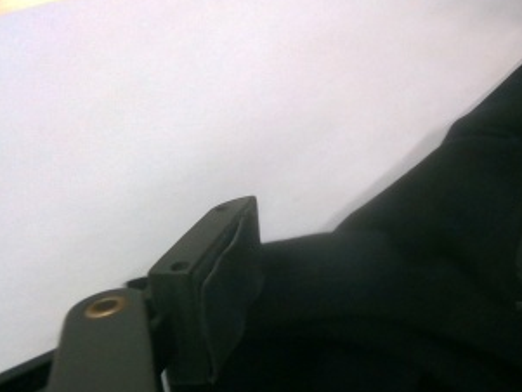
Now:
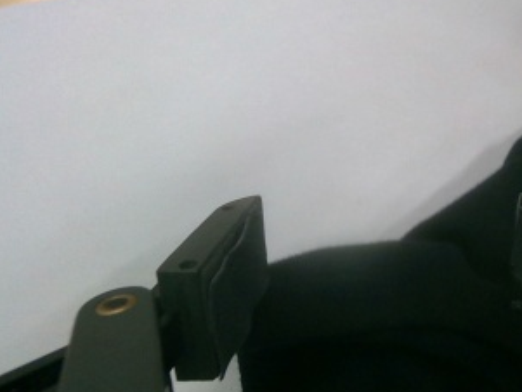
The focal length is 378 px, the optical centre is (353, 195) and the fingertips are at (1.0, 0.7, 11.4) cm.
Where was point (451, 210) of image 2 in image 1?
[389, 199]
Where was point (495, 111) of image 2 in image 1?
[437, 97]
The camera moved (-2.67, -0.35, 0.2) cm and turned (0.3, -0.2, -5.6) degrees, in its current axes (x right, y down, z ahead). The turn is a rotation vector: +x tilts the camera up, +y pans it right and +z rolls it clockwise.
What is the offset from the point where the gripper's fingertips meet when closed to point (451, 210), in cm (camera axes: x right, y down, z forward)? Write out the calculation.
Match in image 1: (389, 199)
Lens distortion: small
Without the rotation = (389, 199) rotated by (-0.3, 0.2, 5.6) degrees = (390, 205)
Disparity in x = 390 - 451 = -61 px
Pixels from centre = 390 - 353 = 37 px
Depth = (focal length * move right - pixels from centre * move ahead) / disparity = (378 * (-2.67) - 37 * 0.2) / (-61) = (-1009.26 - 7.4) / (-61) = -1016.66 / (-61) = 16.7 cm
Right of the camera = (x - centre x) * depth / focal length = (451 - 353) * 16.7 / 378 = 4.3 cm
Down from the camera = (y - centre y) * depth / focal length = (210 - 195) * 16.7 / 378 = 0.7 cm
From the fingertips = (right, down, depth) - fingertips = (4.3, 0.7, 16.7) - (1.0, 0.7, 11.4) = (3.3, 0.0, 5.3) cm
If I closed now, would that point be between the fingertips? no
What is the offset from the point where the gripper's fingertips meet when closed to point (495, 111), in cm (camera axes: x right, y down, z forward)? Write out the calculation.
Match in image 1: (437, 97)
Lens distortion: small
Without the rotation = (437, 97) rotated by (-0.3, 0.2, 5.6) degrees = (447, 108)
Disparity in x = 447 - 495 = -48 px
Pixels from centre = 447 - 353 = 94 px
Depth = (focal length * move right - pixels from centre * move ahead) / disparity = (378 * (-2.67) - 94 * 0.2) / (-48) = (-1009.26 - 18.8) / (-48) = -1028.06 / (-48) = 21.4 cm
Right of the camera = (x - centre x) * depth / focal length = (495 - 353) * 21.4 / 378 = 8.0 cm
Down from the camera = (y - centre y) * depth / focal length = (111 - 195) * 21.4 / 378 = -4.8 cm
From the fingertips = (right, down, depth) - fingertips = (8.0, -4.8, 21.4) - (1.0, 0.7, 11.4) = (7.0, -5.5, 10.0) cm
If I closed now, would that point be between the fingertips? no
